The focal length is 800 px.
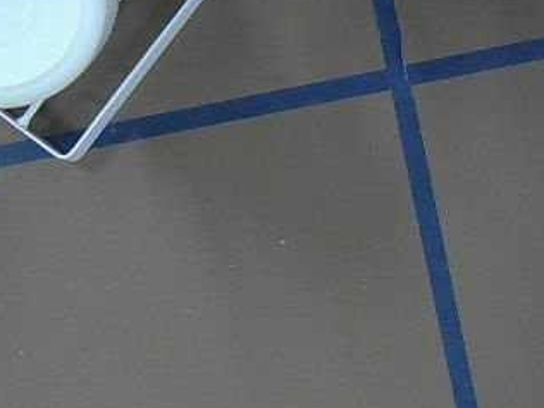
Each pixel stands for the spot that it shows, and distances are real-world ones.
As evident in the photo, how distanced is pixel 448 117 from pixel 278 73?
0.265 ft

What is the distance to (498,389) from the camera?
1.183 ft

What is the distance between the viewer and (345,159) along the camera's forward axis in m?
0.366

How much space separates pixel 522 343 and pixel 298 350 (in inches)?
4.08

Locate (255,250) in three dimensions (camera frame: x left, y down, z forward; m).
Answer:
(0.007, 0.021, 0.367)

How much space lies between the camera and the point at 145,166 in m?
0.370

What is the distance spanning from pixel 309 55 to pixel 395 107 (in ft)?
0.151

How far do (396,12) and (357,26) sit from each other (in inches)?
0.76

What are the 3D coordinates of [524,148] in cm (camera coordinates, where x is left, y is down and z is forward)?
(-11.6, -2.6, 36.3)

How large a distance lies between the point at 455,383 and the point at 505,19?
16.9 cm

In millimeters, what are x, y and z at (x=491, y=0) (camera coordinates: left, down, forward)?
(-101, -94, 365)

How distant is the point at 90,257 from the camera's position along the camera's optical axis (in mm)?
370

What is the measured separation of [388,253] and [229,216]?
0.074m

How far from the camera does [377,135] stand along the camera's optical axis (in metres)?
0.366

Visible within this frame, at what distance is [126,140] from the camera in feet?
1.216

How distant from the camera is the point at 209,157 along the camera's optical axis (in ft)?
1.211

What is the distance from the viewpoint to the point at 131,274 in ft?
1.211

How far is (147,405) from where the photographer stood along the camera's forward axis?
36.7 centimetres
